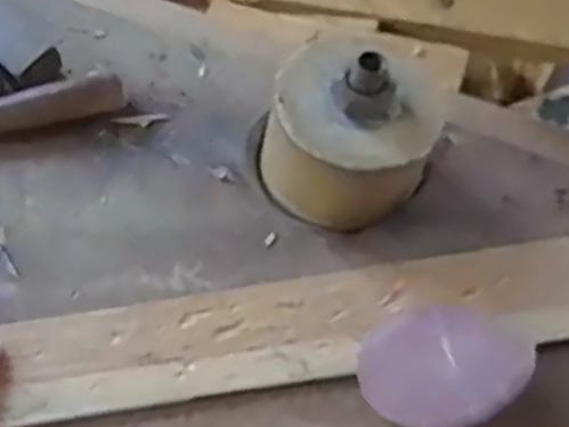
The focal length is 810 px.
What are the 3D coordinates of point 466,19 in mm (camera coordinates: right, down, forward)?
(141, -158, 705)

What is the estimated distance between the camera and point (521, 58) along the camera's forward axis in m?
0.709

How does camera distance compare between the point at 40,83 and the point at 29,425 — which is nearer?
the point at 29,425

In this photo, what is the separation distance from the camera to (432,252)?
21.72 inches

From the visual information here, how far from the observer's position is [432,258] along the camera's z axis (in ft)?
1.800

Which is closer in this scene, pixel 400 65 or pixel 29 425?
pixel 29 425

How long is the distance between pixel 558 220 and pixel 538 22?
0.194 meters

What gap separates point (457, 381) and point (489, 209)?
0.146 metres

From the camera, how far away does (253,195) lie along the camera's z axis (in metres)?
0.559

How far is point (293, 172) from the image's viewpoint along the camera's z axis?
559 mm

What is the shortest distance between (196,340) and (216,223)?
3.36 inches

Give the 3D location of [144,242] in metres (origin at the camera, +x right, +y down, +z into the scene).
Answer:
(-0.094, 0.020, 0.532)

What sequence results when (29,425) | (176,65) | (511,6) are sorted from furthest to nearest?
(511,6) > (176,65) > (29,425)

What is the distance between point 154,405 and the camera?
479mm

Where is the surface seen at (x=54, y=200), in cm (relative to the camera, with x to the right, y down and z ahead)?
(-15.8, -0.9, 53.9)

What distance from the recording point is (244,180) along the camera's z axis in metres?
0.564

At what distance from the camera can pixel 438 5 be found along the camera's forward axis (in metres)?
0.713

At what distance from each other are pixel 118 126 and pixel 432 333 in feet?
0.819

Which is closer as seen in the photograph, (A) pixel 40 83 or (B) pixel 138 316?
(B) pixel 138 316

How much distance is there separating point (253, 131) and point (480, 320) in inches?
7.62

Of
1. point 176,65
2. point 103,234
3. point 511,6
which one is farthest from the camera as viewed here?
point 511,6

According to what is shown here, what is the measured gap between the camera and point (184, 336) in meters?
0.496
